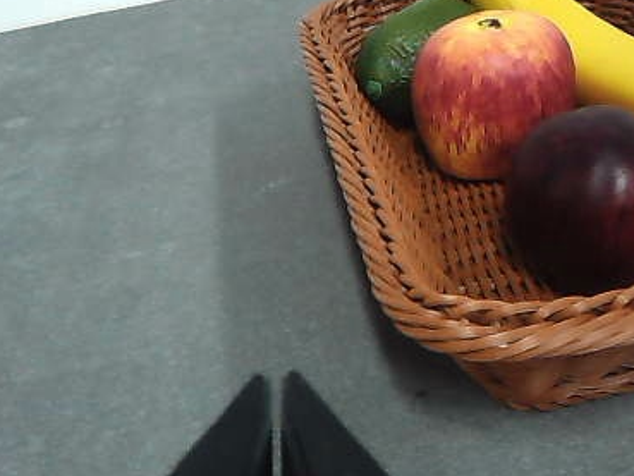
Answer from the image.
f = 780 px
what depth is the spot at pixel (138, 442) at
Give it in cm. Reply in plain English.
The spot at pixel (138, 442) is at a depth of 27.4cm.
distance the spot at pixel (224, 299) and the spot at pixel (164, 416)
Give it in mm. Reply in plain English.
Between the spot at pixel (224, 299) and the spot at pixel (164, 416), the distance is 64mm.
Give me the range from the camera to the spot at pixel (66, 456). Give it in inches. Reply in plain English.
Seen from the camera, the spot at pixel (66, 456) lies at a depth of 10.8in.
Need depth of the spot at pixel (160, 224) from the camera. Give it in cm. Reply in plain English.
Relative to the camera, the spot at pixel (160, 224) sits at a depth of 38.8cm.
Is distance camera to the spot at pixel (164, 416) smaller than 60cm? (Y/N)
Y
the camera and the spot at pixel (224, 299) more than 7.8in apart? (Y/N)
Y
